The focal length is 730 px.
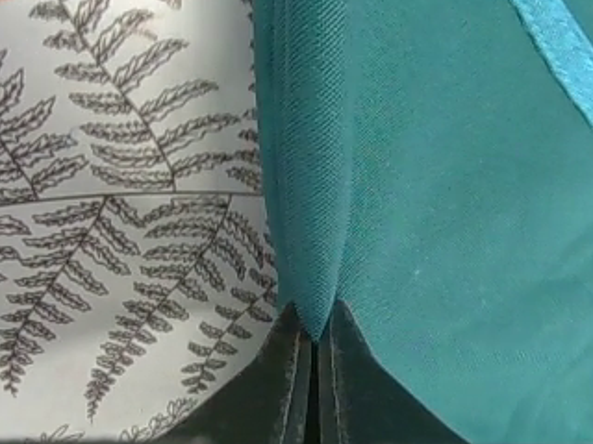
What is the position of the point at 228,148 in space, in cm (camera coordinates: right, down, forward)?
(-1.3, -1.4, 14.1)

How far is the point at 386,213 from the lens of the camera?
0.503 ft

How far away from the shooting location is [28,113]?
12.3 cm

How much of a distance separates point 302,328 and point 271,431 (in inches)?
1.74

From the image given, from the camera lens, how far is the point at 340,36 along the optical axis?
11.8cm

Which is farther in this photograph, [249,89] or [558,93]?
[558,93]

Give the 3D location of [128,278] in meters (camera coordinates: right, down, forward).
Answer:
(-0.033, 0.011, 0.145)

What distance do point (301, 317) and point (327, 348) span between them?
0.057 ft

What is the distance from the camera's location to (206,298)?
0.506 ft

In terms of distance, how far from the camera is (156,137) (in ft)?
0.44

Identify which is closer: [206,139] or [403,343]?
[206,139]

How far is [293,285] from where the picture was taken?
132mm

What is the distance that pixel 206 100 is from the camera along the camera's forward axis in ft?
0.44

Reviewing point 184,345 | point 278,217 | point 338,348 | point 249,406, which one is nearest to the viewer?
point 249,406

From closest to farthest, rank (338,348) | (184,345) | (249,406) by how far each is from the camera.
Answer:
(249,406) < (338,348) < (184,345)

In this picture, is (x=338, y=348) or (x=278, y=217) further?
(x=278, y=217)

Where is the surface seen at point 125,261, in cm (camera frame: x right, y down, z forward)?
(-3.3, 0.8, 14.3)

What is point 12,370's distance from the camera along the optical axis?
14.4 cm

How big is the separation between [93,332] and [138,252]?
19 millimetres

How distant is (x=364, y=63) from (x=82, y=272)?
0.217 ft

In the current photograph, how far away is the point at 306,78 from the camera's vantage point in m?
0.12

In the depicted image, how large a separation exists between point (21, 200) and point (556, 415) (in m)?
0.17
